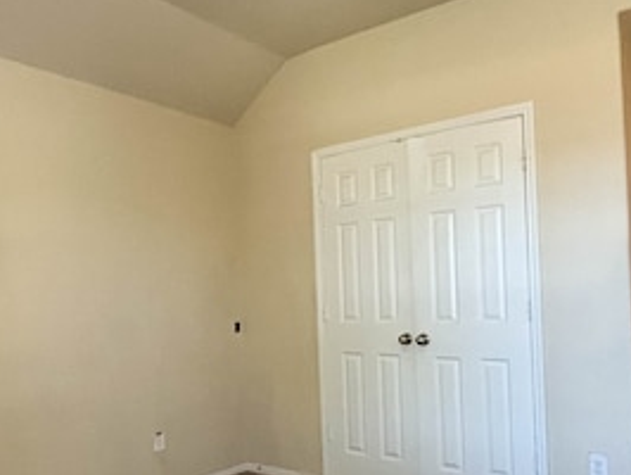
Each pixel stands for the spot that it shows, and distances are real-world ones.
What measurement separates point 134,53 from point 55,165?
2.62ft

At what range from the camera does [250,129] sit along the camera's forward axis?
4551 millimetres

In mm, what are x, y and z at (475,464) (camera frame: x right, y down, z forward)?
(872, 1266, 3337)

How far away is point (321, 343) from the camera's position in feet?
13.3

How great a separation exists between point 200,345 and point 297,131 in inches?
63.9

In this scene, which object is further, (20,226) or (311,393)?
(311,393)

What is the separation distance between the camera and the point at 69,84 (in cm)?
360

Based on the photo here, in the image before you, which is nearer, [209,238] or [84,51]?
[84,51]

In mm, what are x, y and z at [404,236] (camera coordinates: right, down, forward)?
(514, 12, 3702)

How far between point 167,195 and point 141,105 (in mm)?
598

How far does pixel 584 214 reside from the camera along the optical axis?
3115 millimetres

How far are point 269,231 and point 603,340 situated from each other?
7.50 feet

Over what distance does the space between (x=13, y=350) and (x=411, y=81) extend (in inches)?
107

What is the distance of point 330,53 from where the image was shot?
13.5 feet

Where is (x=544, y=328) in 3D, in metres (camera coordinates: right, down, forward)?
(1.16, 0.48, 3.17)

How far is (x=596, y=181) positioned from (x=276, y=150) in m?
2.12

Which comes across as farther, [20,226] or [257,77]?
[257,77]

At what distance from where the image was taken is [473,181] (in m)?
3.46

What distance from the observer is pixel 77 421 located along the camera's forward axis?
340cm

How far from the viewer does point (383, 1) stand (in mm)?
3569

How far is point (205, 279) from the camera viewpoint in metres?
4.30
